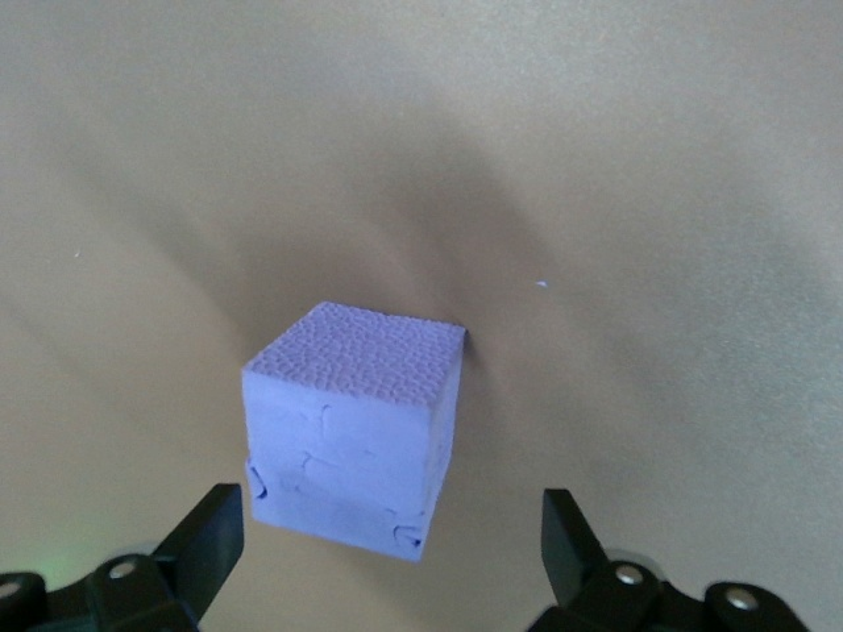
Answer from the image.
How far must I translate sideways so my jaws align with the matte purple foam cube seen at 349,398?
0.012 meters left
